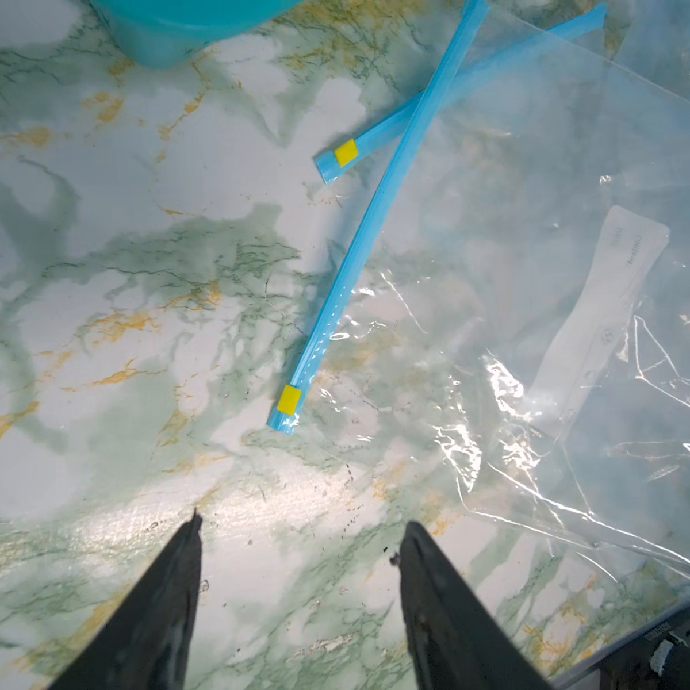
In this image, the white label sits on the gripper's right.
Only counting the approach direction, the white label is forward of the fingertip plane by 214 millimetres.
